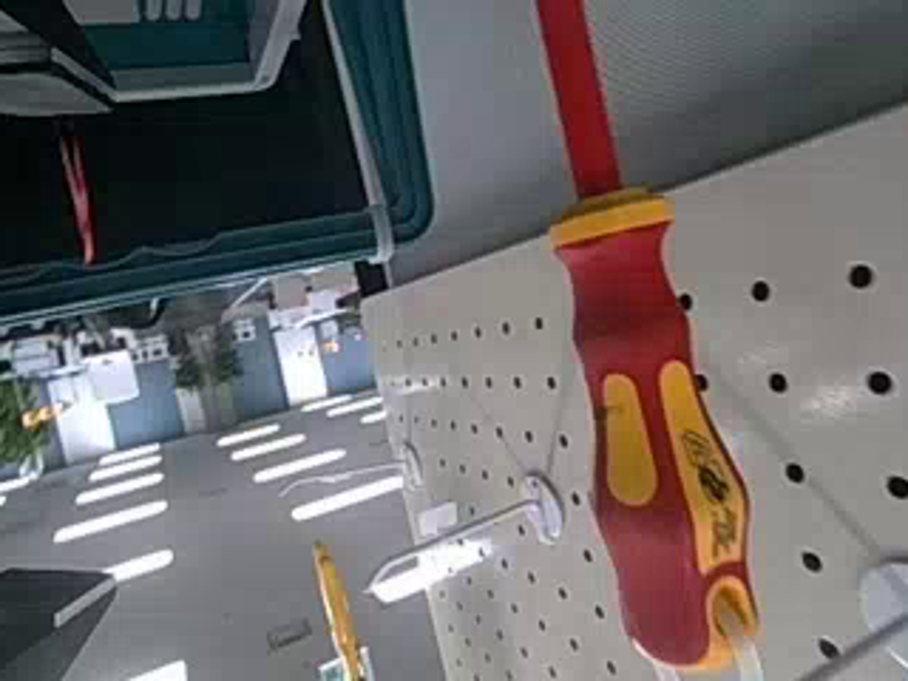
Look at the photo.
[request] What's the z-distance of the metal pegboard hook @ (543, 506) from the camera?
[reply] Somewhere near 31.8 centimeters.
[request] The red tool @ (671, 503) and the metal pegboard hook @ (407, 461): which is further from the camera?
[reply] Probably the metal pegboard hook.
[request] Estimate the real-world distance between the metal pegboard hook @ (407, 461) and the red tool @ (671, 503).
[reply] approx 37.8 centimeters
